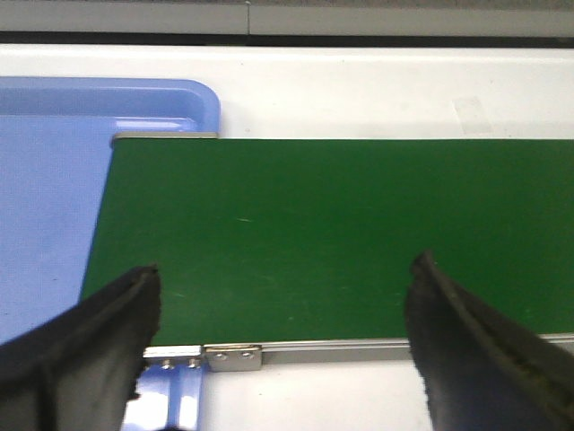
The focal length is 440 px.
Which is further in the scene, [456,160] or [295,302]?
[456,160]

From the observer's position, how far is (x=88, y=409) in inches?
3.22

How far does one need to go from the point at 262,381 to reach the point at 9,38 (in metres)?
0.433

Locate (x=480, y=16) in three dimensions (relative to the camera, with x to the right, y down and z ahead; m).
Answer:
(0.202, -0.188, 0.466)

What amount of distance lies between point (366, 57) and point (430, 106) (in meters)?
0.091

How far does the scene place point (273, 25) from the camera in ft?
1.543

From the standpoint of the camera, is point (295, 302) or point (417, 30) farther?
point (417, 30)

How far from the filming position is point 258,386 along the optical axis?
0.991ft

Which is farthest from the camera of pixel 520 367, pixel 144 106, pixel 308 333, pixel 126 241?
pixel 144 106

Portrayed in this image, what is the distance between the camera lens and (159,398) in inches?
11.46

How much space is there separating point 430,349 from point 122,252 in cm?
23.1

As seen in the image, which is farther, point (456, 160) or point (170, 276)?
point (456, 160)

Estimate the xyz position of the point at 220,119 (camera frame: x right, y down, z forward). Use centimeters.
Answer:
(-6.0, -6.8, 39.3)

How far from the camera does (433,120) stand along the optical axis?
43.4 centimetres

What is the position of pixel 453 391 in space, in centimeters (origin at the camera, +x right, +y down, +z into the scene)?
(3.3, 3.9, 8.8)

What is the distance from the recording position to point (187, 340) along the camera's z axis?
25.6 cm

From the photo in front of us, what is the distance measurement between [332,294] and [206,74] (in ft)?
0.924

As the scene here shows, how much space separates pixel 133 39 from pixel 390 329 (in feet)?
1.313

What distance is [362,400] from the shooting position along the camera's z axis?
0.984 feet

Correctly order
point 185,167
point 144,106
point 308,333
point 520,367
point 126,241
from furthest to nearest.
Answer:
point 144,106
point 185,167
point 126,241
point 308,333
point 520,367

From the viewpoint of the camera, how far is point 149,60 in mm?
461

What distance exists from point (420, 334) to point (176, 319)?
0.624ft

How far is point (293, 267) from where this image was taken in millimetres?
285
